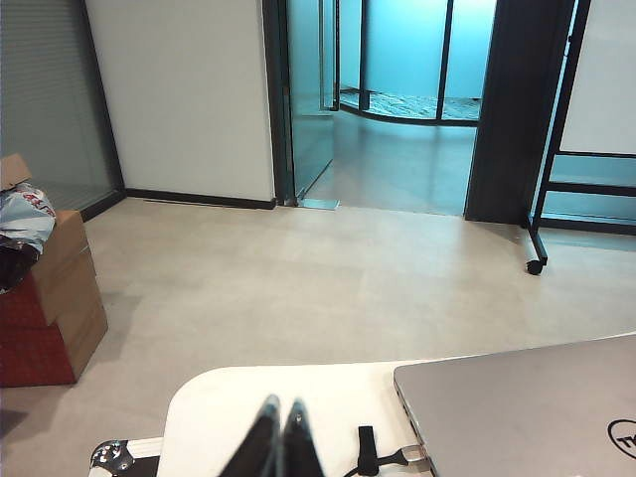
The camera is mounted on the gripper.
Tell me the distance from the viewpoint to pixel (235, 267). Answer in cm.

approx. 197.2 cm

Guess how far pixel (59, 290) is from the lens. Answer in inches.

approx. 50.6 in

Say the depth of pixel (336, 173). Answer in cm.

approx. 312.7 cm

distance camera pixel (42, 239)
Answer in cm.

approx. 117.8 cm

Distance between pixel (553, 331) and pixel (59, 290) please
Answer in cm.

approx. 157.1 cm

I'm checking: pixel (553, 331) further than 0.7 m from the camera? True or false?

true

